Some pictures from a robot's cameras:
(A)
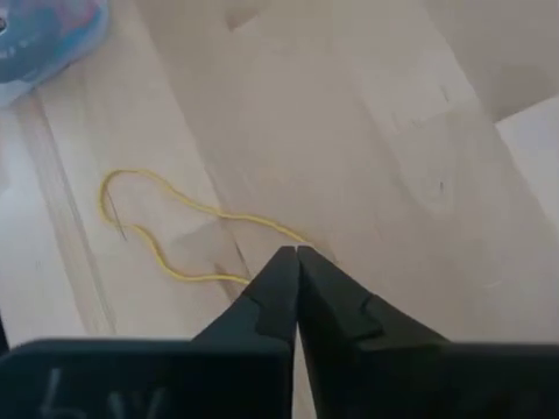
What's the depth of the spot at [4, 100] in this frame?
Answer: 25.6 cm
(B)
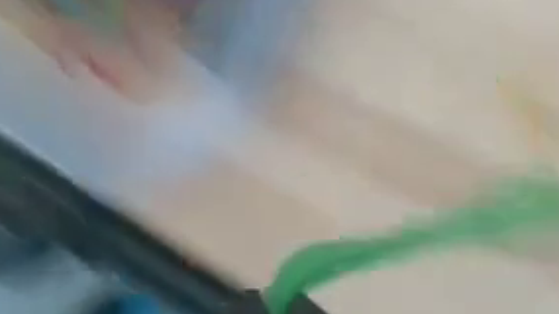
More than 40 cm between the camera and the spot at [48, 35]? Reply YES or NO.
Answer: NO
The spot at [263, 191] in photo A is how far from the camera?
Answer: 20.9 cm
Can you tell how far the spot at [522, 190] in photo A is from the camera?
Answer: 17.8 cm
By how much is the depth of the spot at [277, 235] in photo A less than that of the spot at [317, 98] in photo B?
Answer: 5.2 cm
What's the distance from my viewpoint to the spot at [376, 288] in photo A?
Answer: 19.2 cm
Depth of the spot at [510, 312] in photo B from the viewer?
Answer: 24.5 cm
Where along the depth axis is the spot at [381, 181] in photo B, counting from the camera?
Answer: 25.4 cm
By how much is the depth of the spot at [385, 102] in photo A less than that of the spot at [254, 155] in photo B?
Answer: 7.3 cm
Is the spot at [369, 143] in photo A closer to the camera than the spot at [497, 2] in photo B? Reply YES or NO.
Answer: YES
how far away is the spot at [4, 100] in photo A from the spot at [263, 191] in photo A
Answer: 20.5 cm
